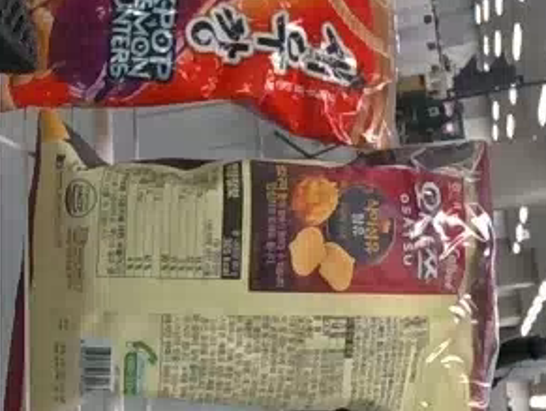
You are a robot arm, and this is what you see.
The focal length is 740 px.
How far from the camera would you say the point at column 488, row 267 is?
38.5 centimeters
Please report the distance between the lens and the point at column 60, row 143.
35.8 centimeters
Say the depth of the point at column 374, row 380.
35.3 centimeters
